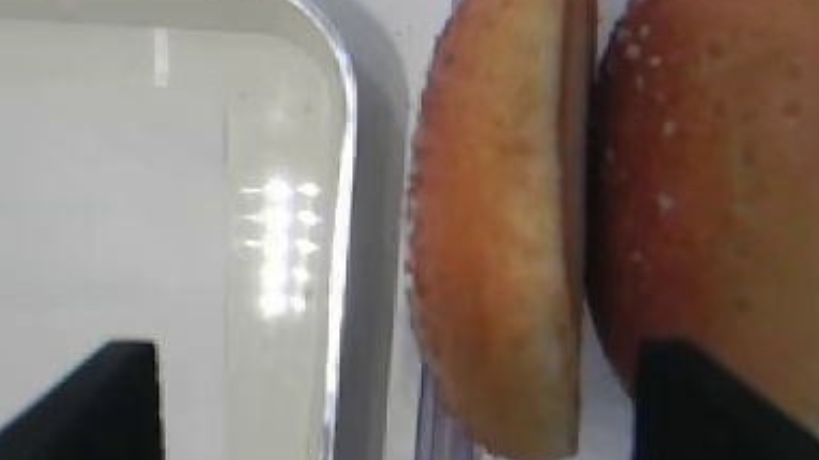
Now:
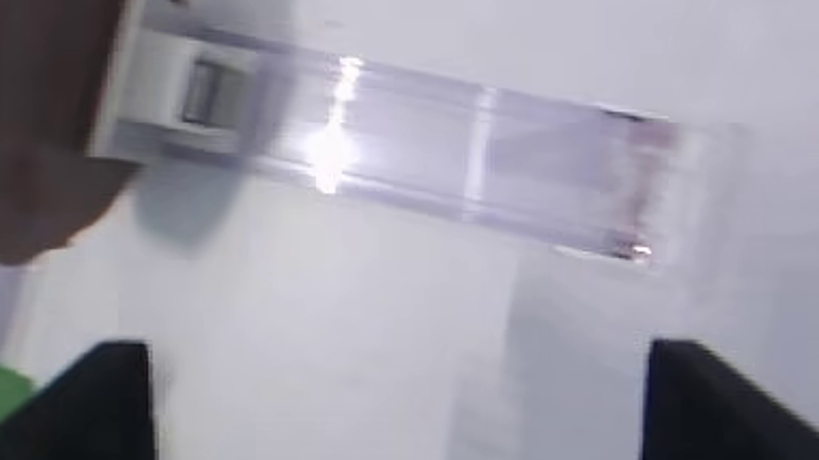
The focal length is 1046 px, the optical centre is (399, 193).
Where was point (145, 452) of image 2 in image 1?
on the gripper
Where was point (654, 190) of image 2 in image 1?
out of view
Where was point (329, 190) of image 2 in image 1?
out of view
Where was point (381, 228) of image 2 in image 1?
out of view
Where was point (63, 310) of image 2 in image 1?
out of view
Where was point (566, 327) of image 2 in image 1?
out of view
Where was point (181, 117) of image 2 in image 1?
out of view
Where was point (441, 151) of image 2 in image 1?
out of view
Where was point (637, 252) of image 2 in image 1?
out of view
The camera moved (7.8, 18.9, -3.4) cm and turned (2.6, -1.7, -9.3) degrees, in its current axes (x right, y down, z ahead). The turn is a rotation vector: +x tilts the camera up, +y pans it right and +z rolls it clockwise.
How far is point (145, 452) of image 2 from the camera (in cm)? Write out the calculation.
In image 1: it moves with the camera, so can't triangulate
Depth ≈ 11.6 cm
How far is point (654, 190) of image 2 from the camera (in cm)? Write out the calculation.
In image 1: out of view, so can't triangulate
Depth ≈ 24.8 cm
